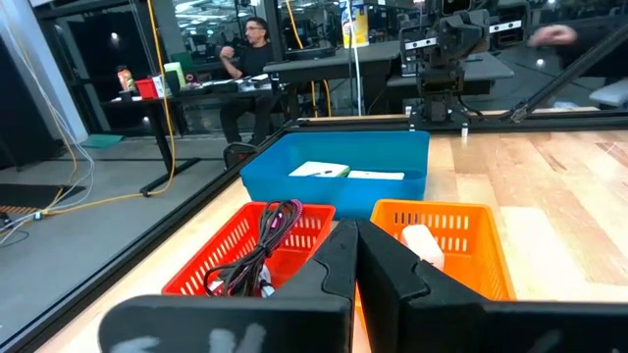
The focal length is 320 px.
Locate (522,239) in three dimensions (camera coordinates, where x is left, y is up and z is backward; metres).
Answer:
(-0.227, -0.066, -0.347)

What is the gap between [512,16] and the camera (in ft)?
1.560

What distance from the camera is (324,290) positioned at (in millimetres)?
60

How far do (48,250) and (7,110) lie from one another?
8.598 ft

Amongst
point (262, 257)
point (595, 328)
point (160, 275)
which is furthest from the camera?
point (160, 275)

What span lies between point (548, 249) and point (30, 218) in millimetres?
3359

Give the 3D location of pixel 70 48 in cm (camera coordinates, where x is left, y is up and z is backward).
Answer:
(301.7, 160.7, -384.1)

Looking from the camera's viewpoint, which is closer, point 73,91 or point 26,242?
point 26,242

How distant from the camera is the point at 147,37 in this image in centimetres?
274.4

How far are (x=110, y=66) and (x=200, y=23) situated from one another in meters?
1.352

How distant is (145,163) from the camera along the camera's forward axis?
3454 mm

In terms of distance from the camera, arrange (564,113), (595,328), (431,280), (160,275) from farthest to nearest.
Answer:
1. (564,113)
2. (160,275)
3. (431,280)
4. (595,328)

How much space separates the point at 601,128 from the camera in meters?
0.604

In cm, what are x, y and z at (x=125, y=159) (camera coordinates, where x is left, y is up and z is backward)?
(225.1, 24.1, -370.4)

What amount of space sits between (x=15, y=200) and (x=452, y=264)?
3919 mm

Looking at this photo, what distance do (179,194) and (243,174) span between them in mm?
2399

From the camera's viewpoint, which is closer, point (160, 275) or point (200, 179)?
point (160, 275)

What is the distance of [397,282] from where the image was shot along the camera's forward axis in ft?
0.210

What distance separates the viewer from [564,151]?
1.776 feet

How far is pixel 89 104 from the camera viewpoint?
4220 mm

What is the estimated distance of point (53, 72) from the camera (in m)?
3.887

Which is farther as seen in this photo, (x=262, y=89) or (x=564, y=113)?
(x=262, y=89)

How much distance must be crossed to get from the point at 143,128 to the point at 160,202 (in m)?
2.245
